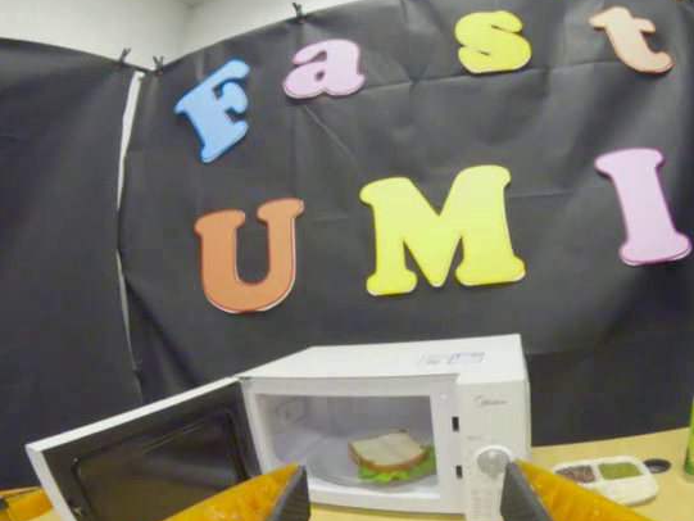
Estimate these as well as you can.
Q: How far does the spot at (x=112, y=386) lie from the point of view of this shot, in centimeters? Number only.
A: 96.8
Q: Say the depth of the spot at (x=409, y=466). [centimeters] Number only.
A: 53.4
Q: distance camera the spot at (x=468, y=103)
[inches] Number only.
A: 37.1
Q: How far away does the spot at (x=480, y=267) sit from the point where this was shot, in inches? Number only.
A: 34.7
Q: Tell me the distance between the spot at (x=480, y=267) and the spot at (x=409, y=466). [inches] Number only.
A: 20.6
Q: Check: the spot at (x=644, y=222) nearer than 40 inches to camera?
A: yes
